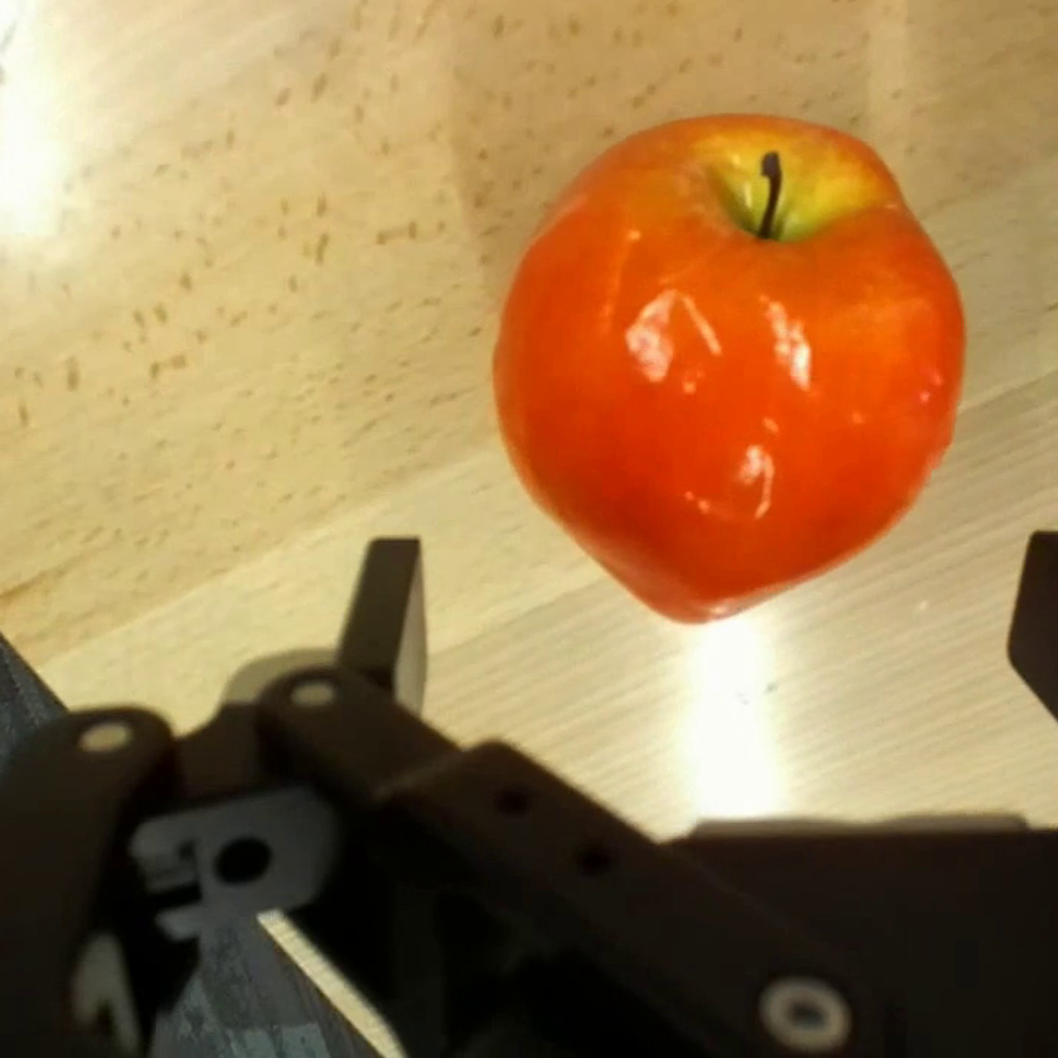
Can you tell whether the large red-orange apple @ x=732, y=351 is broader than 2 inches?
Yes
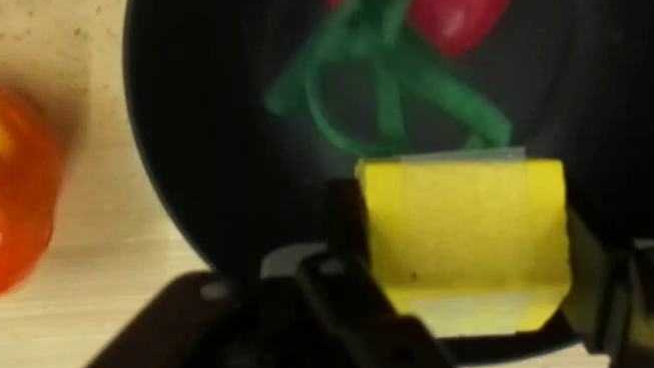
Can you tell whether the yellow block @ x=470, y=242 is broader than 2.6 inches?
No
